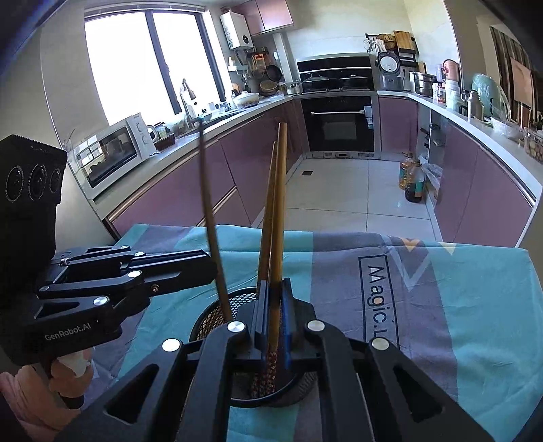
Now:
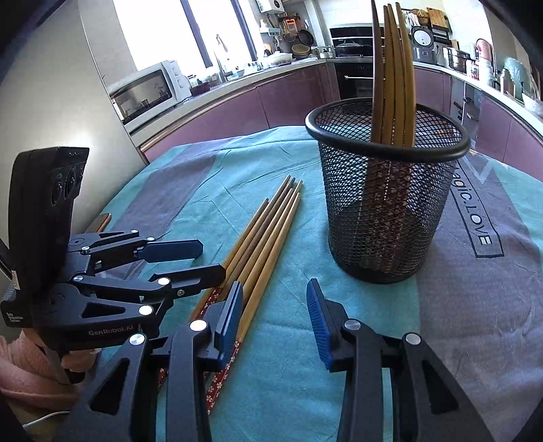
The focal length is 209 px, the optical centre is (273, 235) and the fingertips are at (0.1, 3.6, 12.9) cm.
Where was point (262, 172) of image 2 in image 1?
[201, 290]
